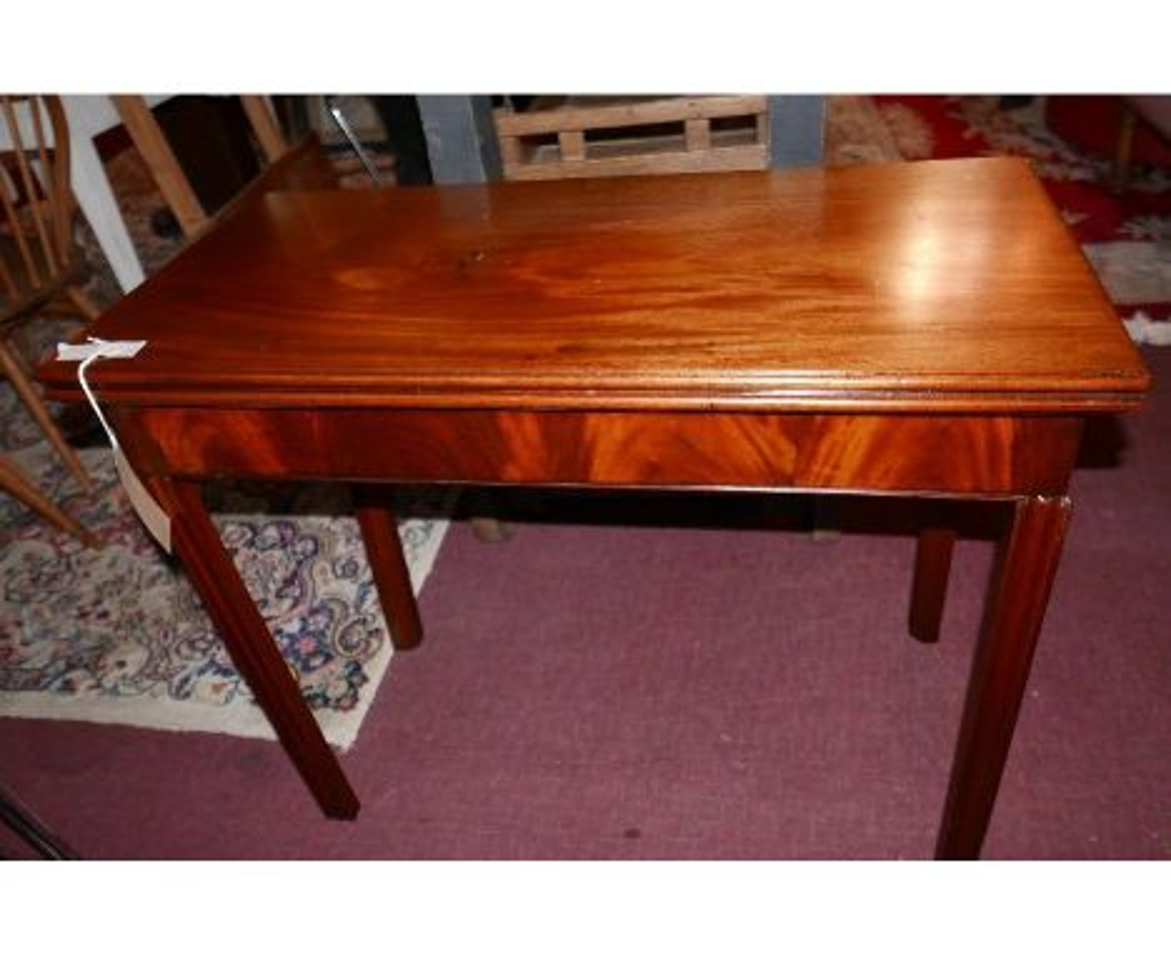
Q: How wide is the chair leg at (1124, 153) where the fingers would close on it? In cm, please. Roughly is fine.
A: 3
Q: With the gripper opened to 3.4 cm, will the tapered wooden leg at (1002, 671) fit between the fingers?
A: no
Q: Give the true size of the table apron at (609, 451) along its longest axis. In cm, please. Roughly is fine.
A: 81
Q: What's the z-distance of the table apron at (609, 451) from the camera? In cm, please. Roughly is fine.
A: 105
